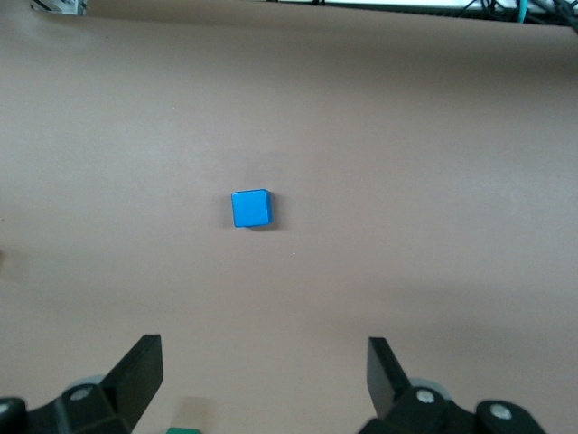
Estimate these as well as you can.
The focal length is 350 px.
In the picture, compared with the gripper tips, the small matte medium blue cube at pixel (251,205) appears higher.
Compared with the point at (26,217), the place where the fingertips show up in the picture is lower.
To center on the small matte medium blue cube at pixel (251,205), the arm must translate left.
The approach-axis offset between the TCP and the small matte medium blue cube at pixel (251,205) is 33.4 cm.
